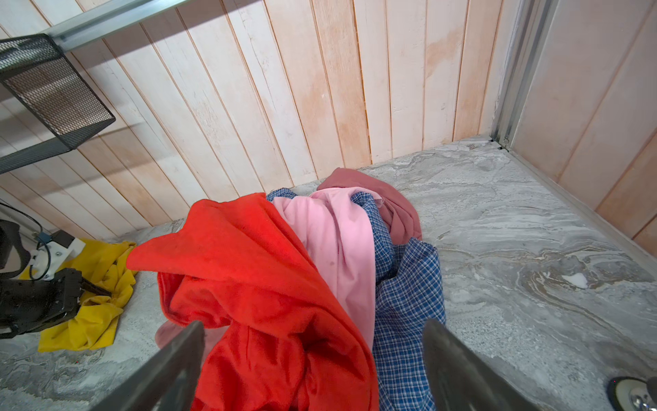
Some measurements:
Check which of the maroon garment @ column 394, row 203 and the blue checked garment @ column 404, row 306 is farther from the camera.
the maroon garment

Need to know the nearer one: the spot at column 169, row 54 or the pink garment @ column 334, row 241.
The pink garment @ column 334, row 241 is nearer the lens.

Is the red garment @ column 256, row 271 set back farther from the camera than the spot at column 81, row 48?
No

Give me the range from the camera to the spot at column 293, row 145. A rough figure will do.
It's roughly 51 centimetres from the lens.

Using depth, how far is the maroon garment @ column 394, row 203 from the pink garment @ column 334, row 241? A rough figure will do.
It's about 16 centimetres.

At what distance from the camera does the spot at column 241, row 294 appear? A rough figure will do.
Its depth is about 20 centimetres.

